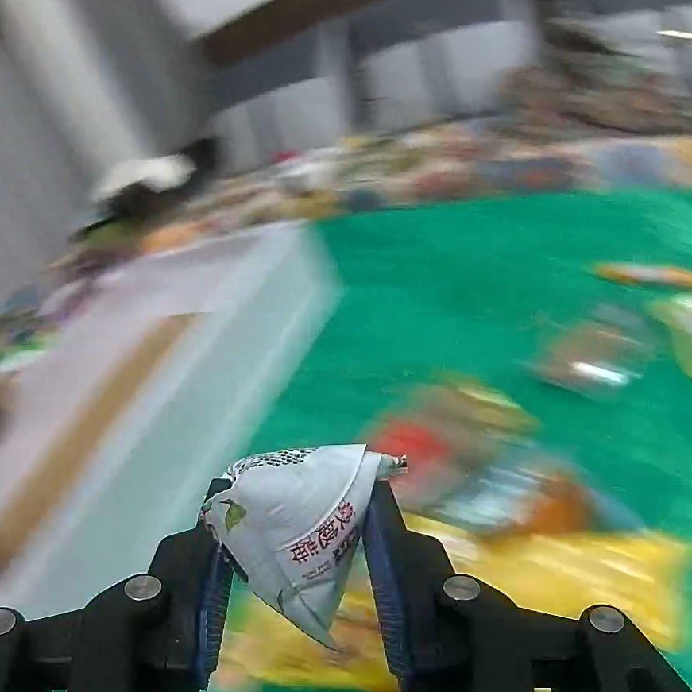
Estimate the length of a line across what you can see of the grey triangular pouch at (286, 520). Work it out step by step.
Real size ≈ 3.4 cm
Edges: (218, 491), (355, 549)
Apparent size = √((355 - 218)² + (549 - 491)²) = 149 px
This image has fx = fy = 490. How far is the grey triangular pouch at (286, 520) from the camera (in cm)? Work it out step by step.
Distance = focal length · real size / apparent size = 490 · 3.4 / 149 = 11.2 cm
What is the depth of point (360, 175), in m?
1.160
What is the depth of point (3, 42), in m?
1.759
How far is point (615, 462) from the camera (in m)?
0.271
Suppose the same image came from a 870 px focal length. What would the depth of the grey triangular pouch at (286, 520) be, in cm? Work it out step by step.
Distance = focal length · real size / apparent size = 870 · 3.4 / 149 = 19.9 cm
